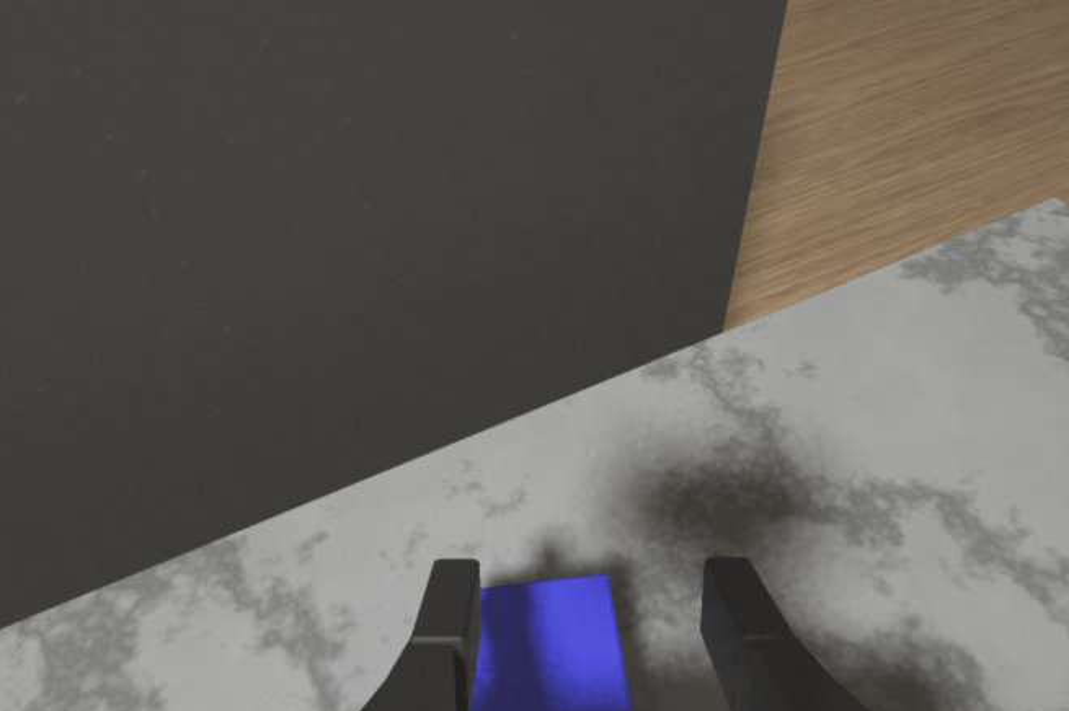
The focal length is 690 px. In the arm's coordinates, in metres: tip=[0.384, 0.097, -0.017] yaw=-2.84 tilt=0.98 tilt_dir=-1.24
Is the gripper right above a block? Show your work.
Block: pixel (549, 688)
Going straight down, the gripper lands at: (591, 646)
Offset right in the image ≈ -0.010 m
Offset up in the image ≈ -0.009 m
Image right, in the arm's axes = (cos(yaw), sin(yaw)) = (cos(-2.84), sin(-2.84)) = (-0.955, -0.297)
Image up, in the arm's axes = (-sin(yaw), cos(yaw)) = (0.297, -0.955)
Move = offset right · image right + offset up · image up = -0.010 · (-0.955, -0.297) + (-0.009) · (0.297, -0.955) = (0.007, 0.012) m
Goal = tip + move = (0.384, 0.097) + (0.007, 0.012) = (0.391, 0.109) m
Length of the move = √(0.007² + 0.012²) = 0.014 m
Lined up (within 0.02 m)? 0.014 < 0.02, so yes
